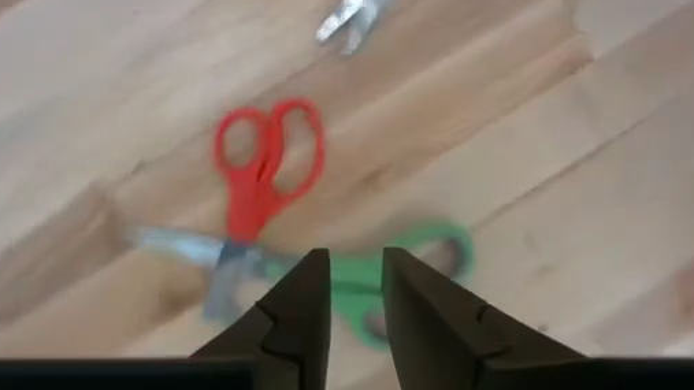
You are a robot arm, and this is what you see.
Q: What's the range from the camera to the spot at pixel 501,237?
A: About 0.260 m
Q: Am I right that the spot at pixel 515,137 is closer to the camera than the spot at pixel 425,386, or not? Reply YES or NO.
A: NO
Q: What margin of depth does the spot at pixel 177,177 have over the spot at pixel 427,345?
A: About 0.152 m
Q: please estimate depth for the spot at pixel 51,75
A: About 0.213 m
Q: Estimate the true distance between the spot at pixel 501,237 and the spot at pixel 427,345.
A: About 0.199 m
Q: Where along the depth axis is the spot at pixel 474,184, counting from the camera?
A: About 0.254 m
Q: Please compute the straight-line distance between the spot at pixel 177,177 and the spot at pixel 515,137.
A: About 0.187 m
